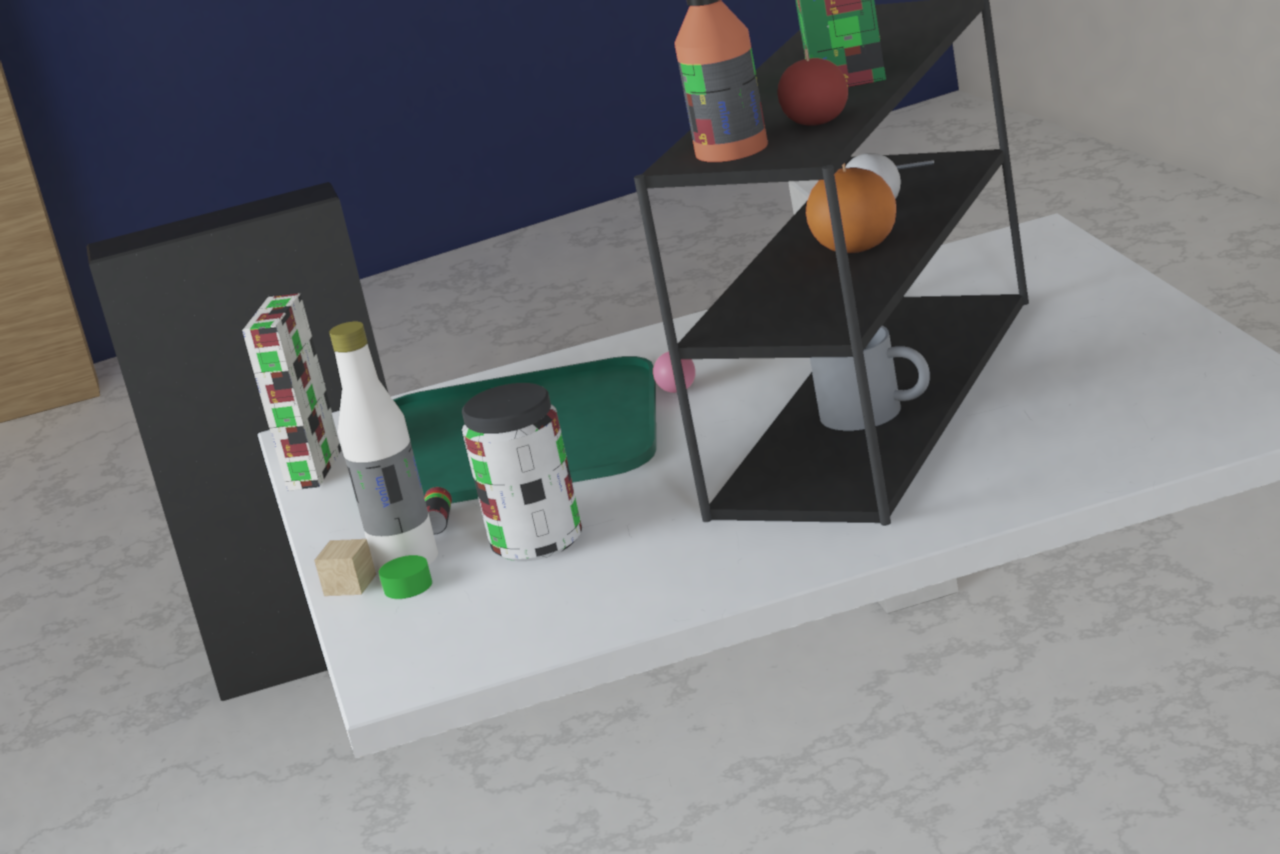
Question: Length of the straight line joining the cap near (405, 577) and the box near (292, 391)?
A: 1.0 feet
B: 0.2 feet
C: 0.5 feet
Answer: A

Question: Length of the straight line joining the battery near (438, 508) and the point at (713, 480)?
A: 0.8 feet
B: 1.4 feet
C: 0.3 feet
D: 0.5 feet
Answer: A

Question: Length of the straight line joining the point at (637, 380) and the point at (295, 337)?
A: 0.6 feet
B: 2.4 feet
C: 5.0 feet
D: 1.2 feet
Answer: D

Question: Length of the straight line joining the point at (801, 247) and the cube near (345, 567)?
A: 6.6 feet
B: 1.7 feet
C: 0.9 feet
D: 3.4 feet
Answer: B

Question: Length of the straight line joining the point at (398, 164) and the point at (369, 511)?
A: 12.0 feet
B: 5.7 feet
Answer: A

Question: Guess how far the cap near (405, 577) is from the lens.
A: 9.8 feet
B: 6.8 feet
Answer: B

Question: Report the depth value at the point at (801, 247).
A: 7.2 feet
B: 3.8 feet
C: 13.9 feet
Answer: A

